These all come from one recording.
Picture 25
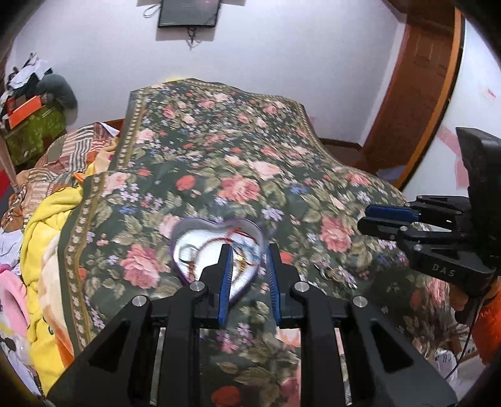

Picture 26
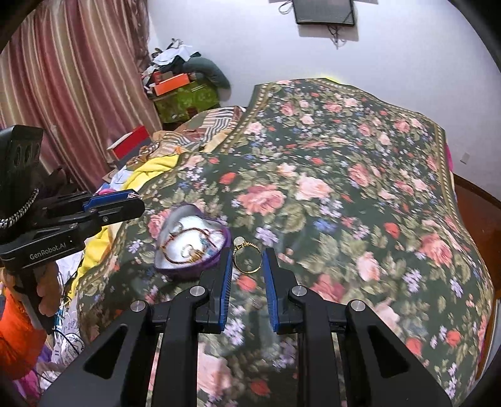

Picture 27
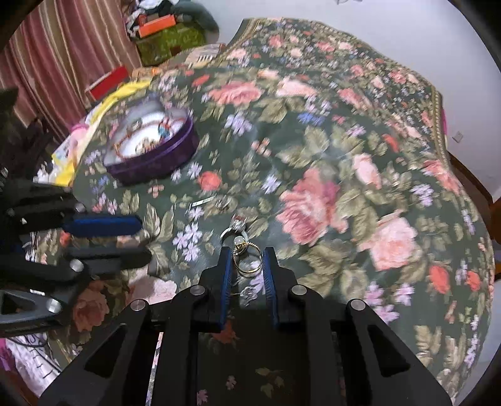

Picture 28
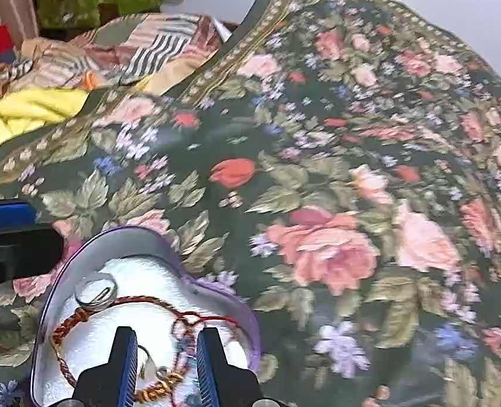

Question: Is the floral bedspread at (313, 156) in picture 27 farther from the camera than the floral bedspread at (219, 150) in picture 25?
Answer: no

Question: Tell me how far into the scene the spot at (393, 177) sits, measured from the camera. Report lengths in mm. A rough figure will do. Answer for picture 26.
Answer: 370 mm

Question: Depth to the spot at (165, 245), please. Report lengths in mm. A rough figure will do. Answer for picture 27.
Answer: 141 mm

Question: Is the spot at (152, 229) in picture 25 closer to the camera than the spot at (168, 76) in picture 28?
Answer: yes

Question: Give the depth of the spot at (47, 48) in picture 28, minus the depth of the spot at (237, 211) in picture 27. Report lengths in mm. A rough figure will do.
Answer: 618 mm

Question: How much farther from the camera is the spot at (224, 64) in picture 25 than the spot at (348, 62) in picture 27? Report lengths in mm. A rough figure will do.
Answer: 768 mm

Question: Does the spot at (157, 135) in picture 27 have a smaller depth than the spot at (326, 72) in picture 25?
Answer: yes

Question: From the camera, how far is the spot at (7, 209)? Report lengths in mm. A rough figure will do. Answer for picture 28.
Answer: 117 mm

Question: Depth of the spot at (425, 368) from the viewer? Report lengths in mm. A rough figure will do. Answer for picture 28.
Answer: 159 mm

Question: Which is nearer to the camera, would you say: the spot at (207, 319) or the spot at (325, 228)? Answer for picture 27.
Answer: the spot at (207, 319)

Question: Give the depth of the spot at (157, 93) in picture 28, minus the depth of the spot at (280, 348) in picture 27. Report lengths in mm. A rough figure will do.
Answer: 390 mm

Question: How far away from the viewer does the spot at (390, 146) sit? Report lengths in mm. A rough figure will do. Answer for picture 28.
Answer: 336 mm

